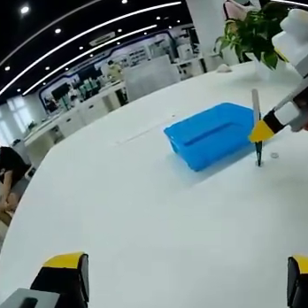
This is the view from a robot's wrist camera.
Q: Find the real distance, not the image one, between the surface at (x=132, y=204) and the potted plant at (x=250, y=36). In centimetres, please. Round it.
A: 70 cm
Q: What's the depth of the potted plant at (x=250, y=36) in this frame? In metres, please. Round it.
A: 0.54 m
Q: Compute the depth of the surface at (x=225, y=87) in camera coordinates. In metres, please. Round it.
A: 0.71 m
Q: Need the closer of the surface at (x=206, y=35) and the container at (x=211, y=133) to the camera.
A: the container at (x=211, y=133)
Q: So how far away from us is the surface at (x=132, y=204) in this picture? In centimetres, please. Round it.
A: 33 cm
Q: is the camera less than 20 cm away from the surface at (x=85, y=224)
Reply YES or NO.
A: NO
